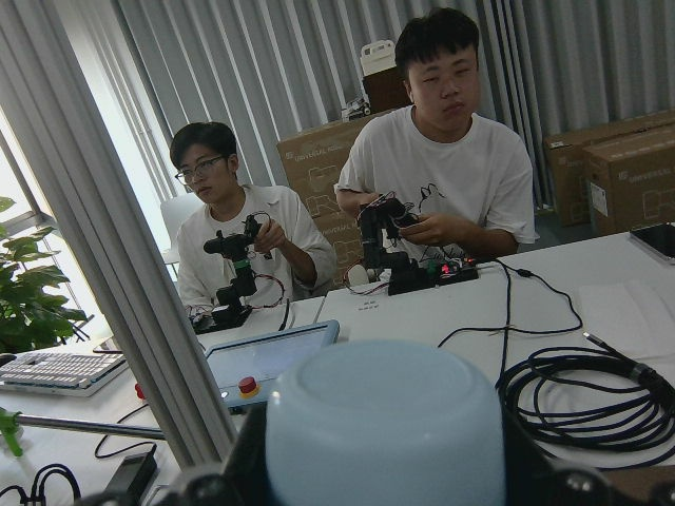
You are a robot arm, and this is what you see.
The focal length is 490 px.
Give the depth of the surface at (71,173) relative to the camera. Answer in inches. ~15.2 inches
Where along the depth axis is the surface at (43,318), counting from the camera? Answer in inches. ~104.7 inches
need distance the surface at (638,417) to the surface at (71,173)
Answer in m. ~0.655 meters
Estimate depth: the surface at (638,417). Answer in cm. ~58.2 centimeters
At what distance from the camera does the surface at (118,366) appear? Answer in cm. ~112.2 centimeters
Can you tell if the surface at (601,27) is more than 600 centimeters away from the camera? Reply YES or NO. NO
